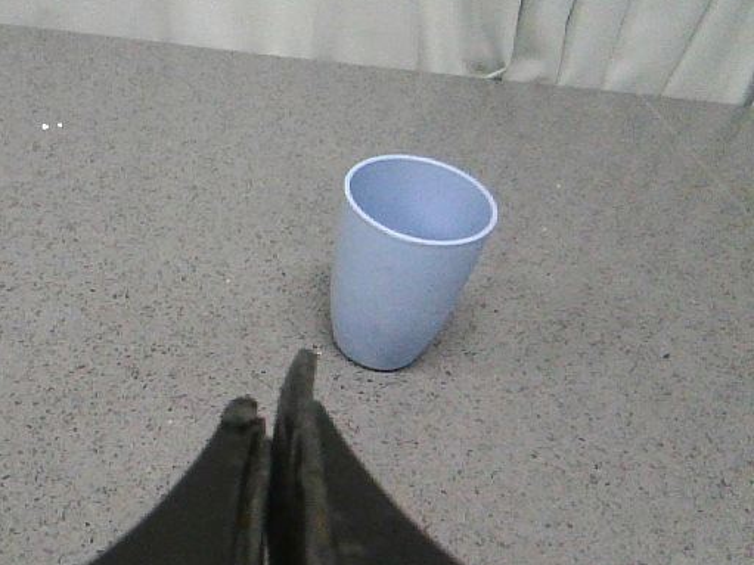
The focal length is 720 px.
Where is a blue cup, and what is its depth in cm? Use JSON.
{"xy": [407, 261], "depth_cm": 34.6}
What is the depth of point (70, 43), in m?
0.680
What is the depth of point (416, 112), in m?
0.671
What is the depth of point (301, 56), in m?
0.732
